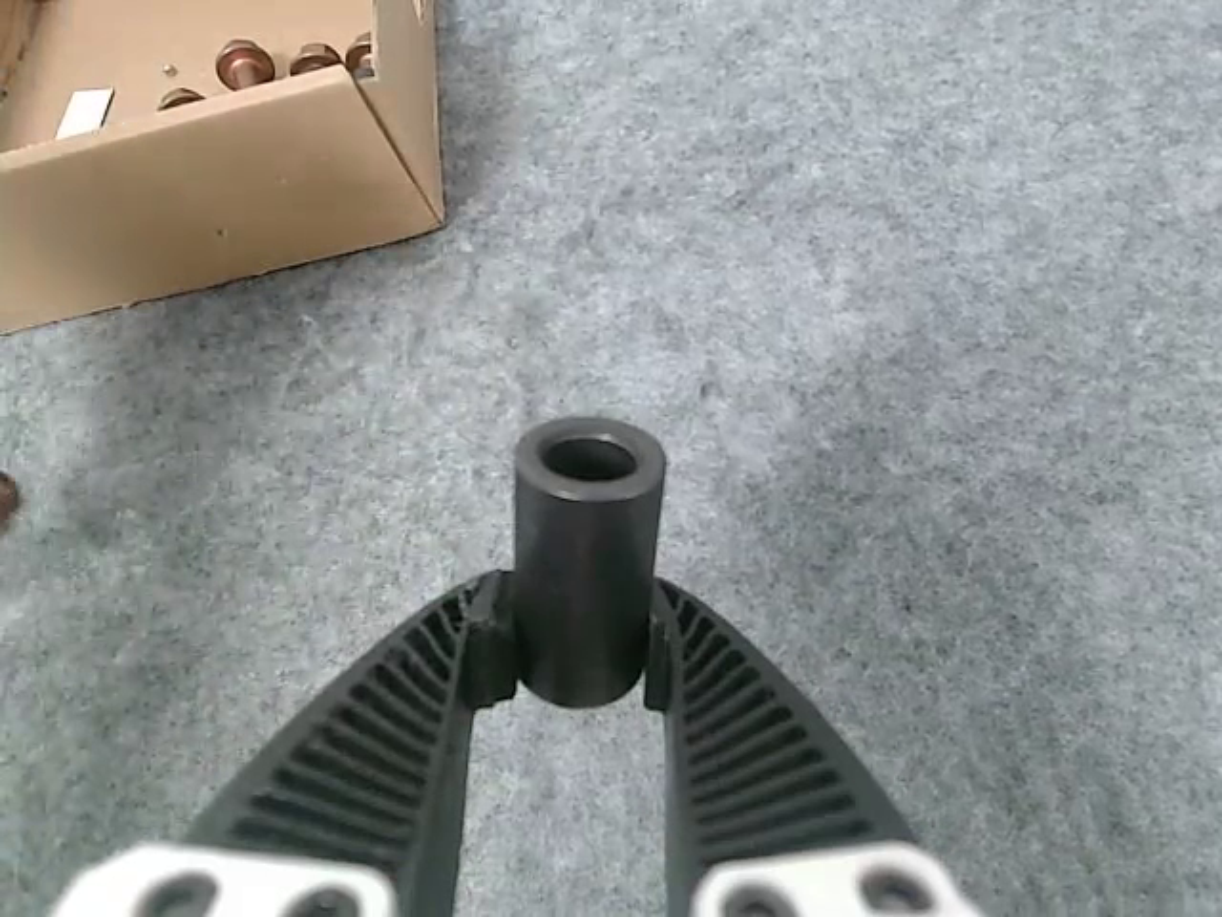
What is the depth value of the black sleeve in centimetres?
11.2 cm
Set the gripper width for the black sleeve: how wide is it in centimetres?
1.9 cm
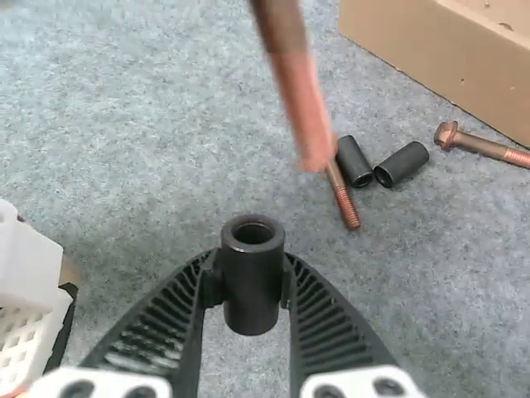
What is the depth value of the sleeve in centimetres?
11.7 cm
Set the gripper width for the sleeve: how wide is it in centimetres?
2.5 cm
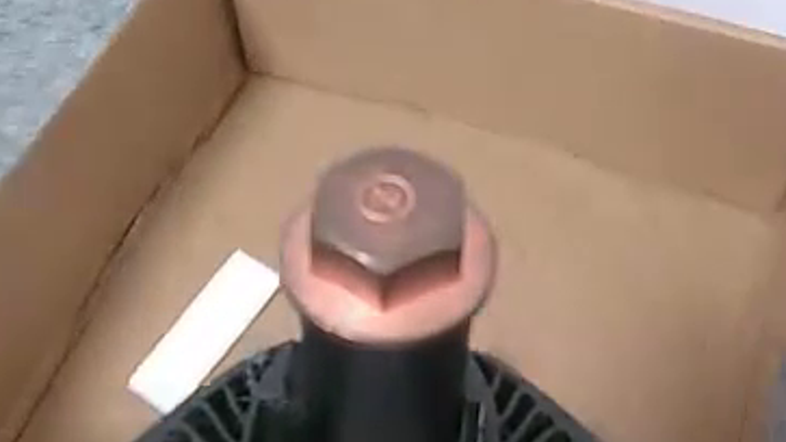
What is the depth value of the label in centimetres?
28.2 cm
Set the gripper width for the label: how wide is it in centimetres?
1.7 cm
